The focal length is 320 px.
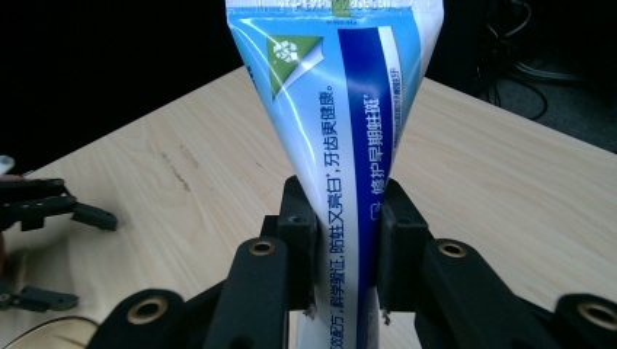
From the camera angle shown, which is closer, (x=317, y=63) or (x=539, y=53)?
(x=317, y=63)

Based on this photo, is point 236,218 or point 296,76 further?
point 236,218

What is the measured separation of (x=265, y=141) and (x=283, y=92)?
32.3 centimetres

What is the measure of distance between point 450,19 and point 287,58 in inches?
53.89

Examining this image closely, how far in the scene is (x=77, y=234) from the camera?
345 mm

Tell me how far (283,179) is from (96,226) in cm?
20.0

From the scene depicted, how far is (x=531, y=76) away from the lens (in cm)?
137.7

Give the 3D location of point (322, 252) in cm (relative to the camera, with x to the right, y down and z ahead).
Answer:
(0.4, 2.0, 8.2)

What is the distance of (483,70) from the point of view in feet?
4.527

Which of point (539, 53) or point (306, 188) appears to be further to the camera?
point (539, 53)

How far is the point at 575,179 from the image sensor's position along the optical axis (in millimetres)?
287

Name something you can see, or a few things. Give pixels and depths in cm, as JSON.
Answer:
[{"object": "tube", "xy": [348, 146], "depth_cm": 7.6}]

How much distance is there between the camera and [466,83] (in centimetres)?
132.1

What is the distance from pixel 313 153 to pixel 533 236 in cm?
26.5

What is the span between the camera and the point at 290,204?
0.082 metres

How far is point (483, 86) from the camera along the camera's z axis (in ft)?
4.431

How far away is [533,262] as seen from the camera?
24.5 centimetres

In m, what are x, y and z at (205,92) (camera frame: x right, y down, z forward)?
(-0.161, -0.129, 0.497)
